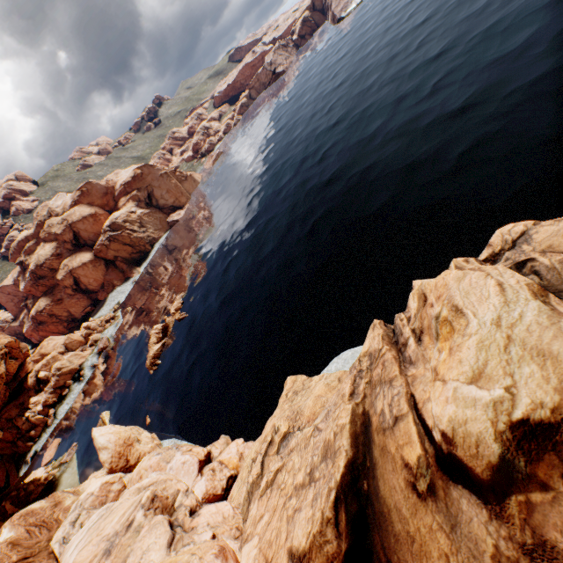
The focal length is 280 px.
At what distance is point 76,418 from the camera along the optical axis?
61625 mm

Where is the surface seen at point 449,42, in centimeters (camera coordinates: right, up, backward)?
(2843, 4051, -4775)

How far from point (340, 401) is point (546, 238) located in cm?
1077

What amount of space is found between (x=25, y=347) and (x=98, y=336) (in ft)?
63.6

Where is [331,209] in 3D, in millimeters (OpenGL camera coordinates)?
(7592, 10952, -43000)

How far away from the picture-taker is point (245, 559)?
40.4ft

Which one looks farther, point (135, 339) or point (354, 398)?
point (135, 339)

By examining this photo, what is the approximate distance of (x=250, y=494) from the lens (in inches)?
718

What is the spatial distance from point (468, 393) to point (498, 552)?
3285mm

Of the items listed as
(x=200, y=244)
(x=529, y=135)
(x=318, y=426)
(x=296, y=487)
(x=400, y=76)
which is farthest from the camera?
(x=200, y=244)

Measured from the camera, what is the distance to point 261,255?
49000mm

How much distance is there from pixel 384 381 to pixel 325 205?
3719cm

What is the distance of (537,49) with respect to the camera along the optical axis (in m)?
33.6

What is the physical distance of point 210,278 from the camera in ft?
188

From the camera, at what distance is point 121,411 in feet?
166

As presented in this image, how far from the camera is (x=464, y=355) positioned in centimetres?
784

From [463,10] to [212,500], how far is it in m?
82.7

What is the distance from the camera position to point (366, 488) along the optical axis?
9867 millimetres

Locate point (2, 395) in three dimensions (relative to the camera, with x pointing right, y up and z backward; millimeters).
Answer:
(-68585, -27974, -69125)

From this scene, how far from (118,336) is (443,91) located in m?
85.4

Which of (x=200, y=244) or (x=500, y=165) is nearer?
(x=500, y=165)

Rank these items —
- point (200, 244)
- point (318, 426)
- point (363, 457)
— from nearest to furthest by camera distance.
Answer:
point (363, 457)
point (318, 426)
point (200, 244)

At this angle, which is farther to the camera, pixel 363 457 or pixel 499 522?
pixel 363 457
